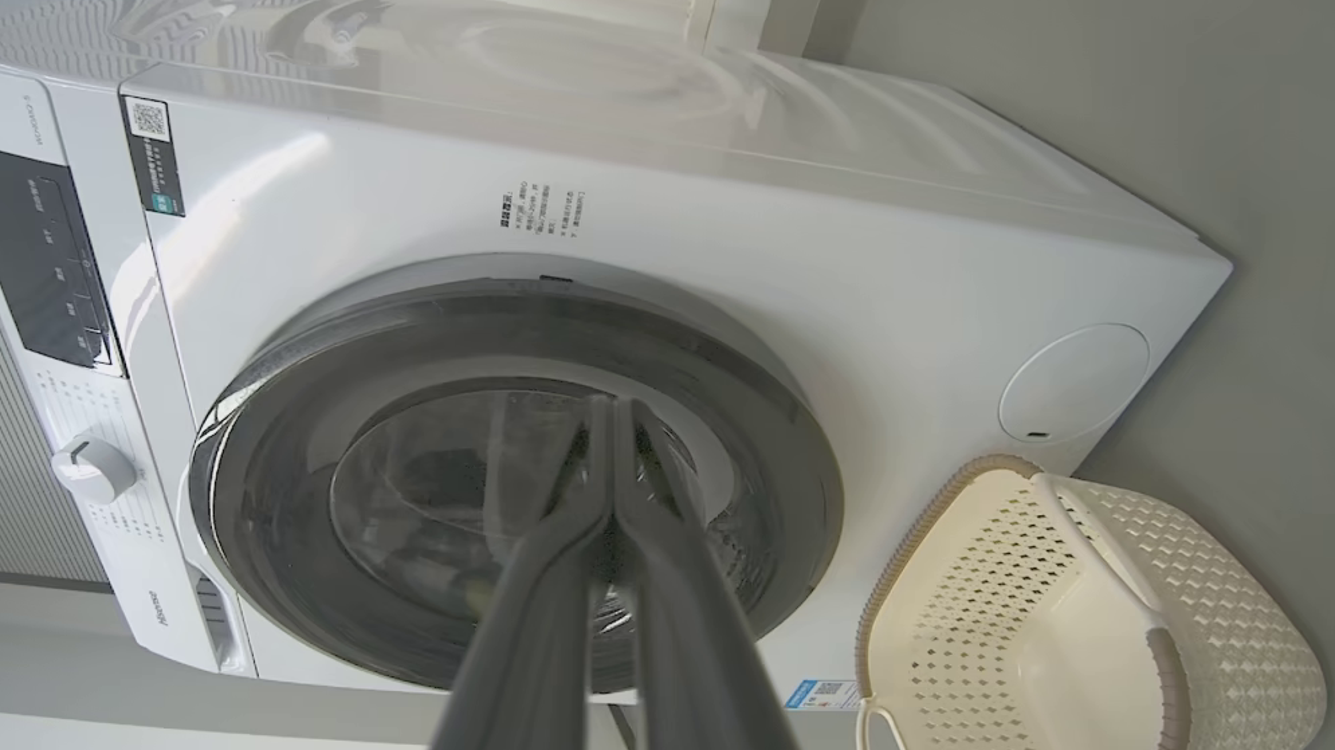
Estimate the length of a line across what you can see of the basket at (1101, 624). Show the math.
Real span: about 28.1 cm
Edge pixels: (862, 624), (1291, 624)
Span in the image = 1291 - 862 = 429 px
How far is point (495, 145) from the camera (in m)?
0.34
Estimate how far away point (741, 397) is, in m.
0.38
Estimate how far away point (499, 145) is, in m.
0.34
